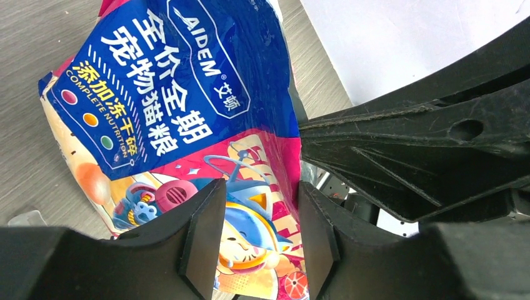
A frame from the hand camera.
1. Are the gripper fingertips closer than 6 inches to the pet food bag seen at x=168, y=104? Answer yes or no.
Yes
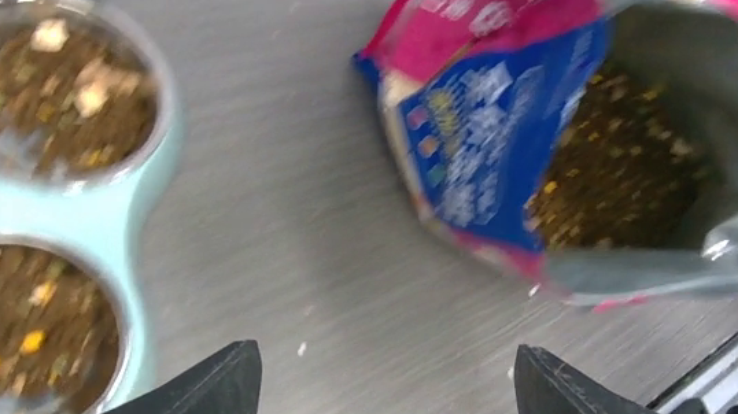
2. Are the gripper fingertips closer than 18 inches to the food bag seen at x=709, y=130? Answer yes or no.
Yes
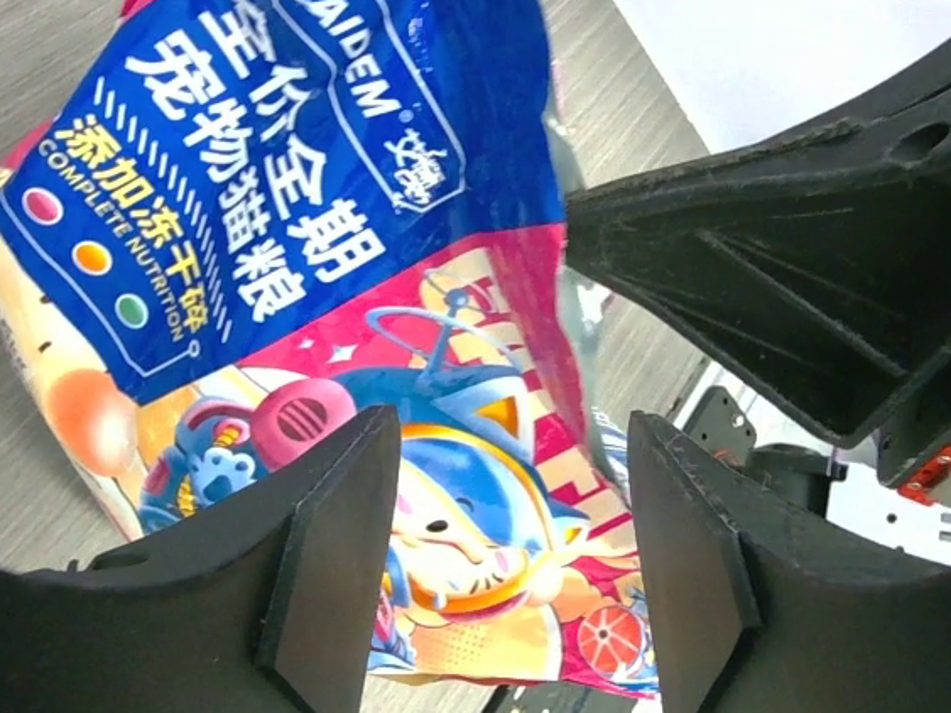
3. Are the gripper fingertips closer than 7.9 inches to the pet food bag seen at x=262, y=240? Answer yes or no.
Yes
